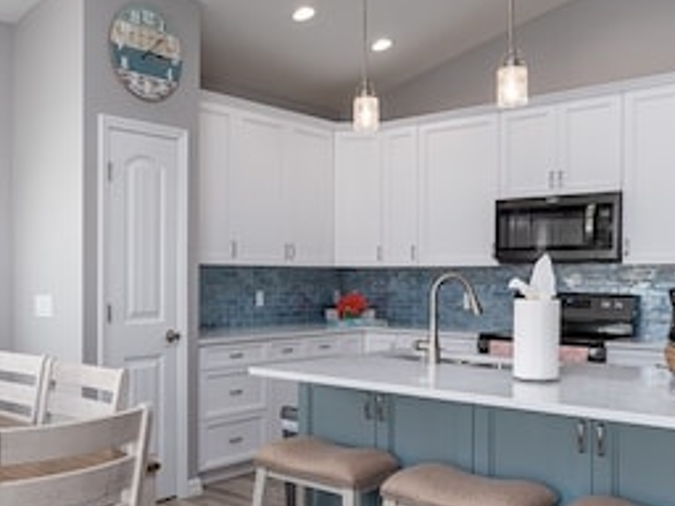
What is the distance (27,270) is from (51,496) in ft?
8.83

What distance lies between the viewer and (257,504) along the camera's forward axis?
2785mm

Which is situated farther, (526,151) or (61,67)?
(526,151)

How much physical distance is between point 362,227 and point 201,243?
151 cm

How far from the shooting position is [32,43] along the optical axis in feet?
12.5

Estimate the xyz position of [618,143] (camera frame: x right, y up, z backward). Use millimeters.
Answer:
(1574, 636, -4811)

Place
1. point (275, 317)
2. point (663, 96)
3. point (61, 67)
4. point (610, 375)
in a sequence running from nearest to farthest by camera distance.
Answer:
point (610, 375) < point (61, 67) < point (663, 96) < point (275, 317)

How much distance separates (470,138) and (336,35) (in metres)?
1.15

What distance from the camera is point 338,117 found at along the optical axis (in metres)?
6.38

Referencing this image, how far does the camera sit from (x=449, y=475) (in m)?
2.50

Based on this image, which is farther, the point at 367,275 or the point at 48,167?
the point at 367,275

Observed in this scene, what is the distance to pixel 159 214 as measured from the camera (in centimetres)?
401

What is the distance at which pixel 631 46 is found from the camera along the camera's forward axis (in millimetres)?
5280

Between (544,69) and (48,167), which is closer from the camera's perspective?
(48,167)

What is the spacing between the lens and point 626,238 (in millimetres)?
4772

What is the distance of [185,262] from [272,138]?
4.07 ft

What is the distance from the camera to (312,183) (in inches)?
211

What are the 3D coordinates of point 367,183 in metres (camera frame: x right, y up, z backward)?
(0.17, 0.51, -5.55)

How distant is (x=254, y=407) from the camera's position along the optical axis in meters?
4.64

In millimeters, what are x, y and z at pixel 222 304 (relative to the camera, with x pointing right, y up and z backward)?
(-835, -367, -5067)

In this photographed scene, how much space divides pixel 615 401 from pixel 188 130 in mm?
2771

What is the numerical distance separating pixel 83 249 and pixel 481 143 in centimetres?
286

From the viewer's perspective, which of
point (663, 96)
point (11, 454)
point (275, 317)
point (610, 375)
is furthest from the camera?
point (275, 317)
